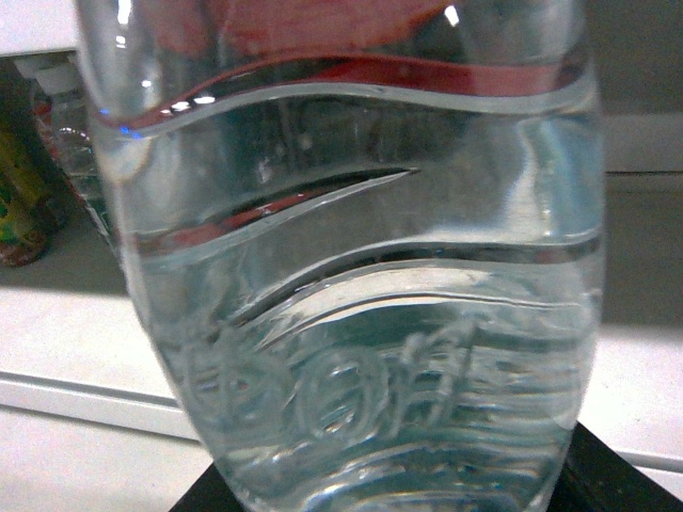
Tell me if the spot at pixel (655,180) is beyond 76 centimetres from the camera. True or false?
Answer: false
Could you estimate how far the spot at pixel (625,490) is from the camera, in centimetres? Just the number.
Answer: 6.1
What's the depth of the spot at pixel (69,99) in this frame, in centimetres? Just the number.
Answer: 33.8
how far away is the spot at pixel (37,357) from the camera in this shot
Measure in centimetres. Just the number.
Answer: 40.2
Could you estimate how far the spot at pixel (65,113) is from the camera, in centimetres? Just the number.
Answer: 34.4
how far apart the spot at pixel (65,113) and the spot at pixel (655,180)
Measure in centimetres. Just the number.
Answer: 59.0
